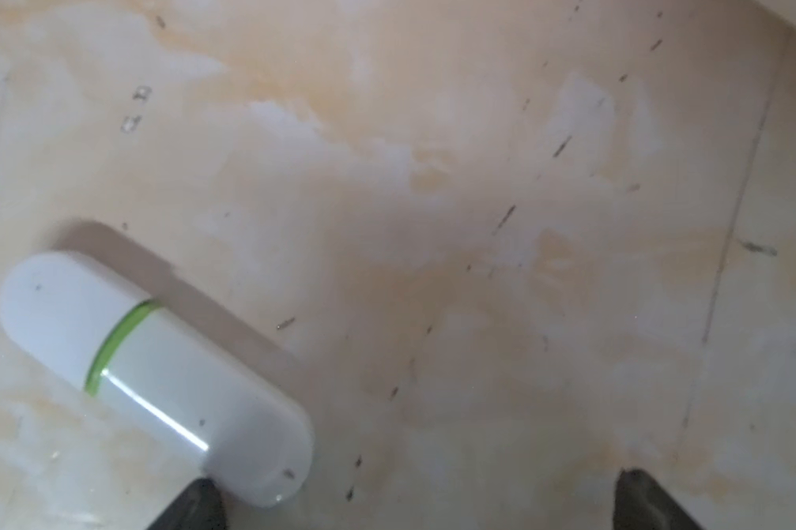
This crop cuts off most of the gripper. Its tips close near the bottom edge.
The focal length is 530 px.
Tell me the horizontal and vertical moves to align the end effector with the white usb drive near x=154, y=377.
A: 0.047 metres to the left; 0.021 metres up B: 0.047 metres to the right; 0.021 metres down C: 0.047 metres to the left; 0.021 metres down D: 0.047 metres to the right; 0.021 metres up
A
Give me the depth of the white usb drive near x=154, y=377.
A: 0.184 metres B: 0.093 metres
B
